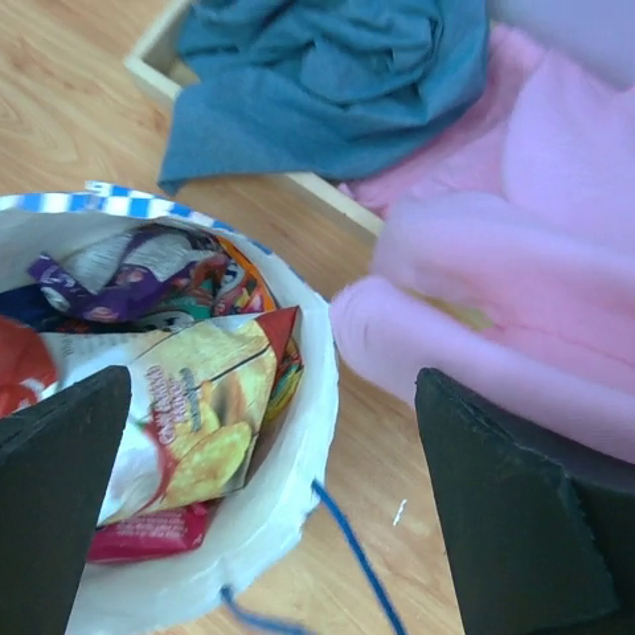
In reach or out of reach: with a 40 centimetres straight-line reach from the fingertips, is the fruit-printed packet at [204, 377] within reach?
A: No
B: Yes
Answer:
B
Which way, up or down in the image, would the fruit-printed packet at [204, 377] have to slide to end up at the purple packet at [113, 281]?
A: up
B: down
Answer:
A
From the camera's view, is the purple packet at [113, 281] to the right of my hand?
A: Yes
B: No
Answer:
B
